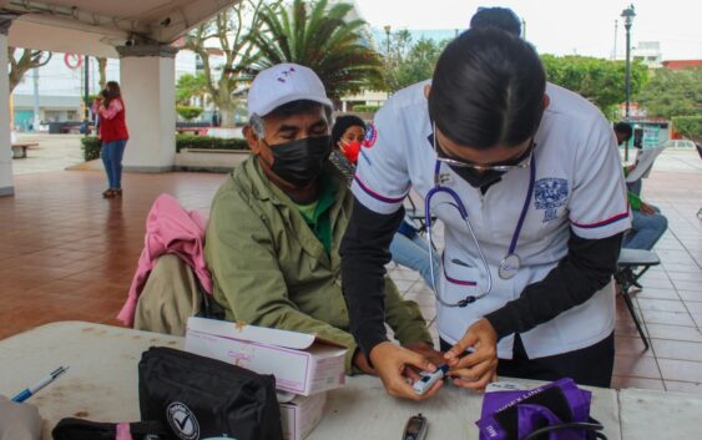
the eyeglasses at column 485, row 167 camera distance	1.515 m
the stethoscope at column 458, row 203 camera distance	1.693 m
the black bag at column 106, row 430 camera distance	1.450 m
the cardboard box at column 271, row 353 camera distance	1.537 m
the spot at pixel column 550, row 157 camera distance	1.628 m
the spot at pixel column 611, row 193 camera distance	1.616 m
